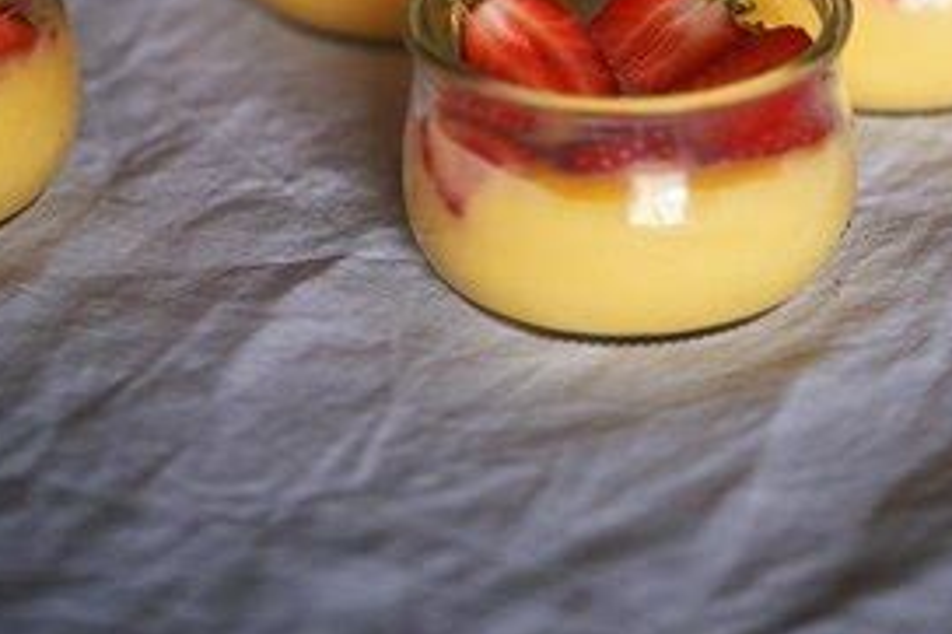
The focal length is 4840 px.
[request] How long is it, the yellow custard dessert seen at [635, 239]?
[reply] 7.0 cm
